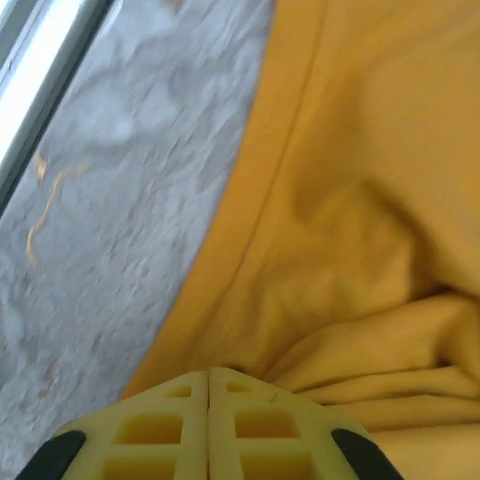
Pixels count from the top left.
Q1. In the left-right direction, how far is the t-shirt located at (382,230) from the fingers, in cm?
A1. right: 6.0

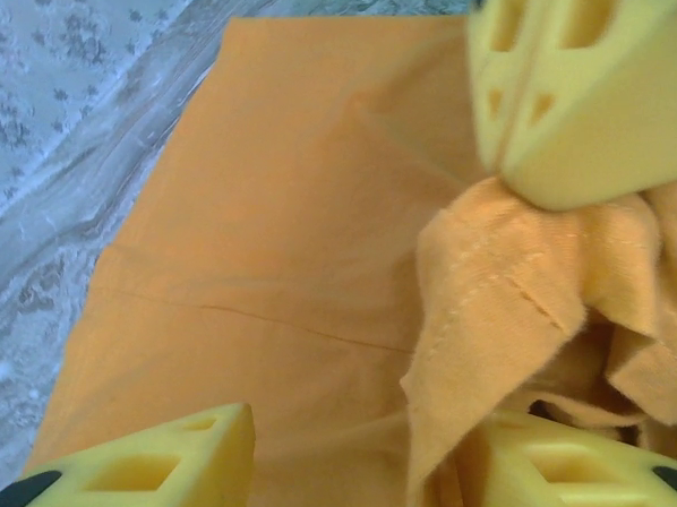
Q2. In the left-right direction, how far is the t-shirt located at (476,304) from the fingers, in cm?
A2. right: 1.9

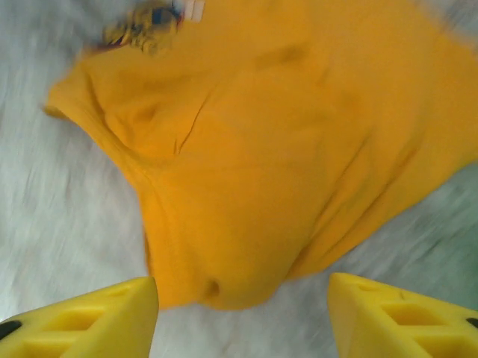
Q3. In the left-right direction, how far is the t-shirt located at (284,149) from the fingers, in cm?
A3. right: 3.7

